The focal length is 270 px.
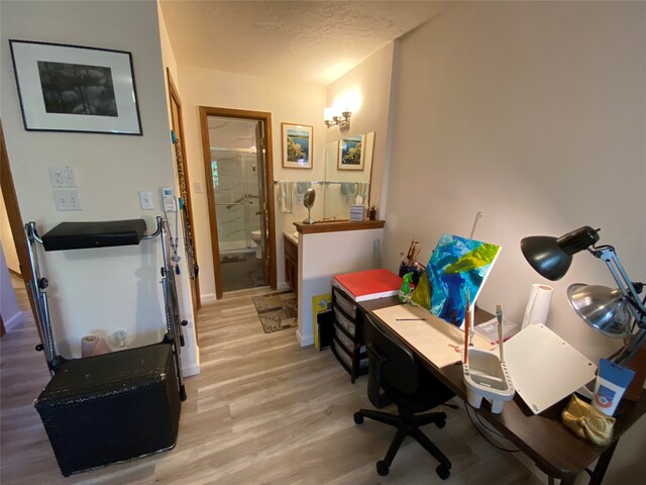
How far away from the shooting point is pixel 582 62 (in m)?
1.10

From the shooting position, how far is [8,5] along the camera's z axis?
123 cm

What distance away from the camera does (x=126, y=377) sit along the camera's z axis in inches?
51.6

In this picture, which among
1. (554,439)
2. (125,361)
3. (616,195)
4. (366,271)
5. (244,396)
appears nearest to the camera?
(554,439)

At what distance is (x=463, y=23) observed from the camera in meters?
1.55

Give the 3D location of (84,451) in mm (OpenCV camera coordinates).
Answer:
(-1160, 1013, 1306)

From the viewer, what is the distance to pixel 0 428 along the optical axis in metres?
1.55

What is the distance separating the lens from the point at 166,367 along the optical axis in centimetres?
140

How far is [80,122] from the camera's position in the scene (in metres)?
1.40

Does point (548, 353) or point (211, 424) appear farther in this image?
point (211, 424)

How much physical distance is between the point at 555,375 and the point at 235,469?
4.97 ft

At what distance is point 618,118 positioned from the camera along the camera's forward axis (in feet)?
3.33

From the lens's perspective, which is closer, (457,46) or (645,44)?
(645,44)

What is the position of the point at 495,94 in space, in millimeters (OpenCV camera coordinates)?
(918, -789, 1433)

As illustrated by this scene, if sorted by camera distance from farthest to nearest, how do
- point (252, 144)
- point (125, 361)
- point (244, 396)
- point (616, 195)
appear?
point (252, 144) > point (244, 396) > point (125, 361) > point (616, 195)

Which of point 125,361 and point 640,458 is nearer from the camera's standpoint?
point 640,458

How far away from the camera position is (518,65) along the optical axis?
132cm

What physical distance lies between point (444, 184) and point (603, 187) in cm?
79

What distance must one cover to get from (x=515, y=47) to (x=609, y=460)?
5.88ft

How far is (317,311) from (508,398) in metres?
1.54

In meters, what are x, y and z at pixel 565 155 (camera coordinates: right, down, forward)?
(1.06, -0.38, 1.17)

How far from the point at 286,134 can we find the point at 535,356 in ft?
9.33

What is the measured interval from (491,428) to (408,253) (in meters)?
1.17
